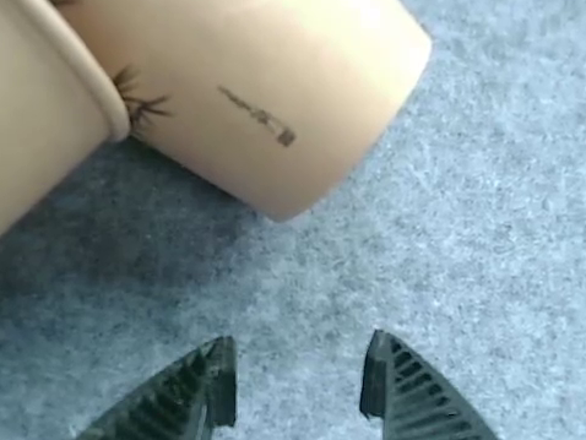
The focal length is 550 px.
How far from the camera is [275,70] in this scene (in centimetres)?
9.9

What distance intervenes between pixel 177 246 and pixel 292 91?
56mm

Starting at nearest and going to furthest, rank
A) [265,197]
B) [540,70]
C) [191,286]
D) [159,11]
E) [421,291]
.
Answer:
1. [159,11]
2. [265,197]
3. [191,286]
4. [421,291]
5. [540,70]

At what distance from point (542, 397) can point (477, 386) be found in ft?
0.073

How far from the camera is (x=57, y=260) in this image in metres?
0.128

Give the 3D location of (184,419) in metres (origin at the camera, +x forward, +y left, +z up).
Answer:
(0.096, 0.019, -0.035)

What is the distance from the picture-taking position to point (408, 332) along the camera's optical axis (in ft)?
0.501

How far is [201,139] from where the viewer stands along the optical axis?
10.6 centimetres

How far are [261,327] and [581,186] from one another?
4.67 inches

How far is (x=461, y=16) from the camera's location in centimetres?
18.4

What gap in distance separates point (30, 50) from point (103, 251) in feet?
0.208

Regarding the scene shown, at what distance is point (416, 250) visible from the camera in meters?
0.159

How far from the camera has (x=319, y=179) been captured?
0.354 ft

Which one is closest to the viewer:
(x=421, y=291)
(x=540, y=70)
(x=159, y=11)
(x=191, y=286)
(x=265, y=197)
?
(x=159, y=11)

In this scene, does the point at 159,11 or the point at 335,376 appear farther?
the point at 335,376

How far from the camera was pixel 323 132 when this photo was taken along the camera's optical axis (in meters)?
0.103

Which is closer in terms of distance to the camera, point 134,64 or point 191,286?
point 134,64

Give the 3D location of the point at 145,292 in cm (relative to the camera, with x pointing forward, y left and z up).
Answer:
(13.3, 3.6, -1.8)

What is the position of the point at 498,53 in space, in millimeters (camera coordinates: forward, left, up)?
(186, -67, 54)

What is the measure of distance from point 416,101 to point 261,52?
0.281 feet

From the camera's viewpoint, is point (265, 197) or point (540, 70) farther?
point (540, 70)

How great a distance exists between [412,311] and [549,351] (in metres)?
0.047

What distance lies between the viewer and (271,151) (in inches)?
4.15
